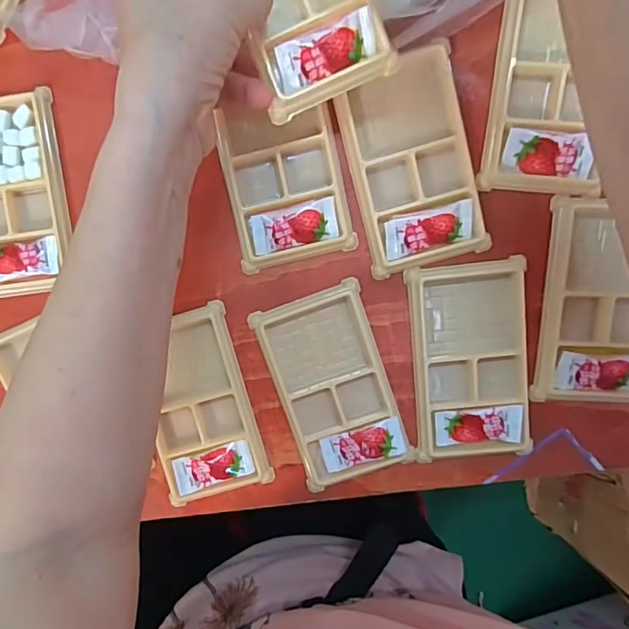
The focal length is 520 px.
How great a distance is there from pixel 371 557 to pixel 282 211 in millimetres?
282

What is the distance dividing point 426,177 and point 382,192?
30 millimetres

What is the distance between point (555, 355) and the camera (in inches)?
14.89

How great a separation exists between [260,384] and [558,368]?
207 mm

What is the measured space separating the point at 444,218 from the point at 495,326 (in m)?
0.084

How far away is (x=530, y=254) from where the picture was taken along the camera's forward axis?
38.5cm

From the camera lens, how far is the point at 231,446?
1.211 feet

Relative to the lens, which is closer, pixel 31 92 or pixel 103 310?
pixel 103 310

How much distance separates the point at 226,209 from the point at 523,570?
1178 mm

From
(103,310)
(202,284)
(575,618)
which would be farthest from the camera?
(575,618)

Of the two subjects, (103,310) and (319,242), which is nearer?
(103,310)

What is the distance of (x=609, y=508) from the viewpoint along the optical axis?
0.895 m

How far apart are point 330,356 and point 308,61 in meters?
0.187

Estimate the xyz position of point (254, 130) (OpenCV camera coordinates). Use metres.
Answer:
(-0.044, -0.127, 0.373)

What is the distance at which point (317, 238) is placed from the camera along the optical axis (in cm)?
36.4

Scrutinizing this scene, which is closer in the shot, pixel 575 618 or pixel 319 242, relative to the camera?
pixel 319 242

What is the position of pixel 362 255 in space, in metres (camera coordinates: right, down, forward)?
(0.031, -0.039, 0.376)

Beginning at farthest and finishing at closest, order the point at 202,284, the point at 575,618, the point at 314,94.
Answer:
the point at 575,618 → the point at 202,284 → the point at 314,94

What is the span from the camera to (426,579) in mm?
457

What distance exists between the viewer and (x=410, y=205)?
367 millimetres

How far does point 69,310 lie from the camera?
0.235m

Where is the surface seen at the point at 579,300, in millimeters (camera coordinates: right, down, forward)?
(183, -7, 396)

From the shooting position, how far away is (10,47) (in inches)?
14.20
